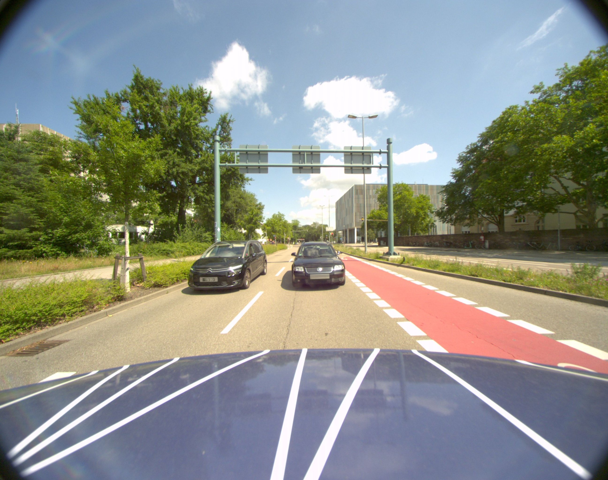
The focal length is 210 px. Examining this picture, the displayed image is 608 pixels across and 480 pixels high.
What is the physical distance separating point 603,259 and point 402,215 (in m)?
36.4

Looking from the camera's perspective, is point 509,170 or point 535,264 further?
point 509,170

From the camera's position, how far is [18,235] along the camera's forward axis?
11129mm

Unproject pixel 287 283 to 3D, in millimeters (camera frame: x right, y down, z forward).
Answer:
(-698, 1600, 8406)

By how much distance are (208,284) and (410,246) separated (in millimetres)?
43424

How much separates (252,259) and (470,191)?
107ft

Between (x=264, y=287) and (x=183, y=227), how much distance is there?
65.7 ft

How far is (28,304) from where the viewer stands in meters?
4.00

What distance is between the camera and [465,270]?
8.57 metres

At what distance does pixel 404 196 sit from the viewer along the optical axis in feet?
158

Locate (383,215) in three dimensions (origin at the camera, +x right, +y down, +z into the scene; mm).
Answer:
(17765, -6228, 48534)

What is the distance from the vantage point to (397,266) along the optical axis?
11.0m

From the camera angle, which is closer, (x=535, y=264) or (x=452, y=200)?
(x=535, y=264)

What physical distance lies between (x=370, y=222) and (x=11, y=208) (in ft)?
174

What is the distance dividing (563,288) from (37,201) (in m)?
23.5

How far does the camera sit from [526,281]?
6.63 m

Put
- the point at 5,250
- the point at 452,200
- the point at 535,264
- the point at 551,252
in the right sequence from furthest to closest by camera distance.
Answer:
the point at 452,200, the point at 551,252, the point at 535,264, the point at 5,250

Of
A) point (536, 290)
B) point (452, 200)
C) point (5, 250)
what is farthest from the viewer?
point (452, 200)

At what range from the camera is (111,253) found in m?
15.4

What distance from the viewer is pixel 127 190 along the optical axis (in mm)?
5870

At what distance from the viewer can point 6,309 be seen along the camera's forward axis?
3705 millimetres

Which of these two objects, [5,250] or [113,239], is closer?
[5,250]

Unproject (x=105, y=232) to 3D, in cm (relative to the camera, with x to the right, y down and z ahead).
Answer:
(-1392, -70, 1486)
